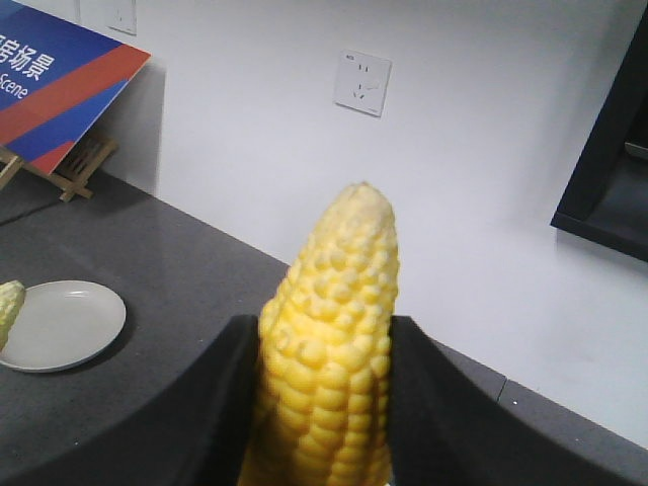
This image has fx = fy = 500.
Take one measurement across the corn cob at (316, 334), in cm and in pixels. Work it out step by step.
Actual size ≈ 2.8 cm
Edges: (259, 332), (388, 338)
Size in the image = √((388 - 259)² + (338 - 332)²) = 129 px
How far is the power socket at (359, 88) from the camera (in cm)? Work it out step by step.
Actual size ≈ 8.5 cm
Edges: (355, 108), (366, 55)
Size in the image = √((366 - 355)² + (108 - 55)²) = 54 px
Distance = focal length · actual size / size in the image = 500 · 8.5 / 54 = 78.7 cm
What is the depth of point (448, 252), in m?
0.835
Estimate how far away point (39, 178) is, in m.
1.190
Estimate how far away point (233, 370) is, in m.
0.088
